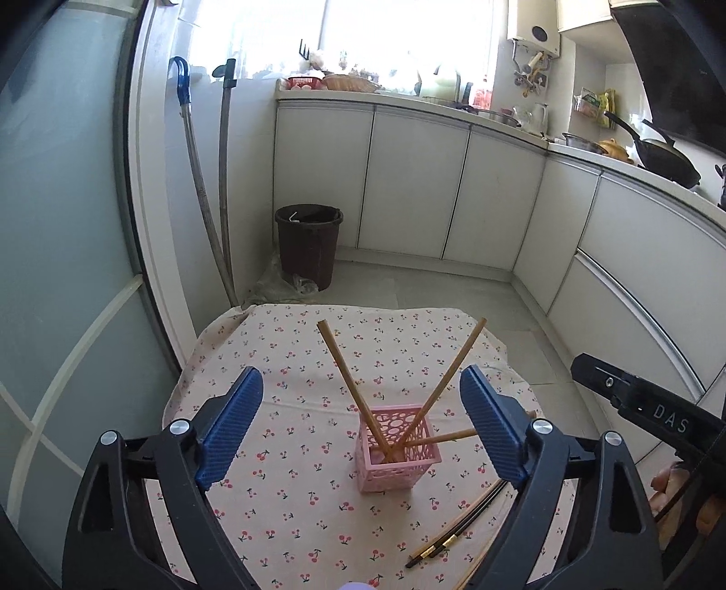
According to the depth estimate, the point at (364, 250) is 128.6 centimetres from the camera.
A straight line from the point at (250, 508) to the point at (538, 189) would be 147.4 centimetres long.
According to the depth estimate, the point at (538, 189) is 106.4 centimetres from the camera.
